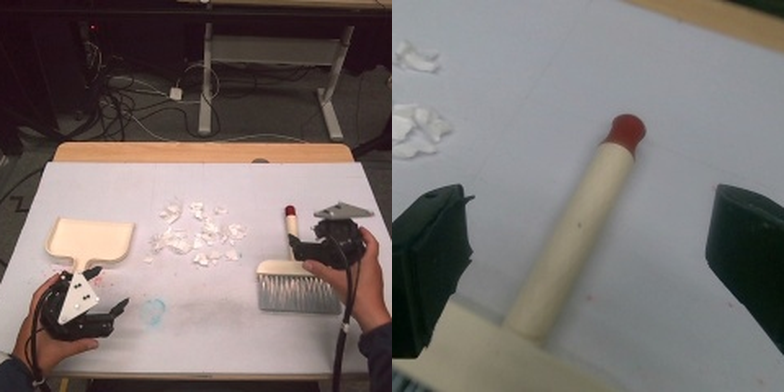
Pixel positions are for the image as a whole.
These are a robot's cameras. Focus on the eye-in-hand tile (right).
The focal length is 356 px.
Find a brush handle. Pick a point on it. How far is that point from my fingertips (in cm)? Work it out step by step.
Where the fingertips would meet: at (587, 223), depth ≈ 11.2 cm
Brush handle: at (582, 221), depth ≈ 19.3 cm
Ahead = object depth - fingertip depth = 19.3 - 11.2 = 8.1 cm
Right of the fingertips ≈ 0.4 cm
Down from the fingertips ≈ 0.5 cm
Distance = √(ahead² + right² + down²) = √(8.1² + 0.4² + 0.5²) = 8.1 cm
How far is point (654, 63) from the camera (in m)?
0.278
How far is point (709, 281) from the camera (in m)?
0.187
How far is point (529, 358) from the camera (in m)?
0.140
